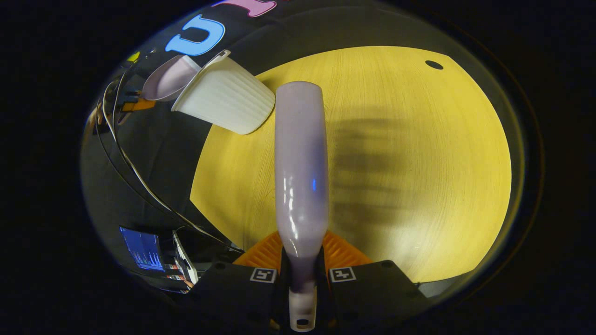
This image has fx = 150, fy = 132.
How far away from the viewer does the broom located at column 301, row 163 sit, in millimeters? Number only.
92
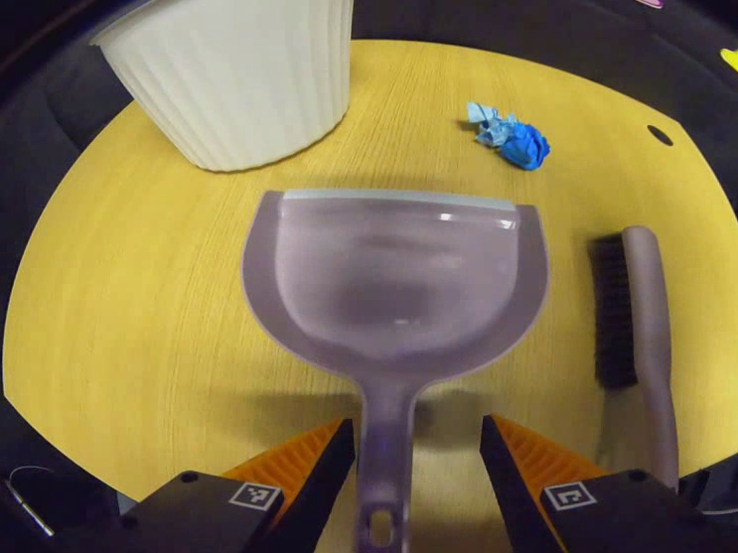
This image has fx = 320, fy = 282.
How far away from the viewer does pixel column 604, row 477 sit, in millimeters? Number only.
55
